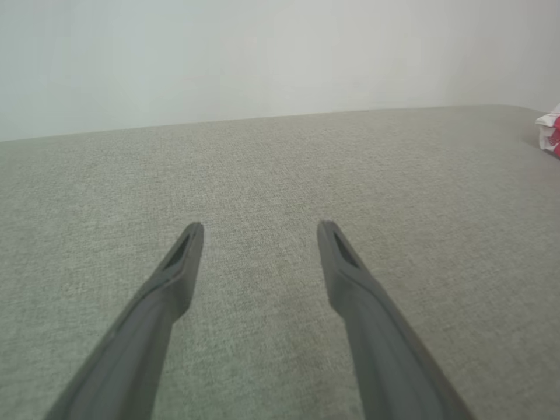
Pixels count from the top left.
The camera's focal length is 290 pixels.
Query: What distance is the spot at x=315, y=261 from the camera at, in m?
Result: 0.157 m
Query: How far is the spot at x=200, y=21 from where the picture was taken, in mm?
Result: 425 mm
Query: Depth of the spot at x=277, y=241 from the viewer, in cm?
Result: 16.5 cm
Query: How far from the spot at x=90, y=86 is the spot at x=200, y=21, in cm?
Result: 19.5 cm
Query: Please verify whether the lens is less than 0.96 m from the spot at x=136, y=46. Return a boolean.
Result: true
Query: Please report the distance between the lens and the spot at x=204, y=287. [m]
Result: 0.135 m
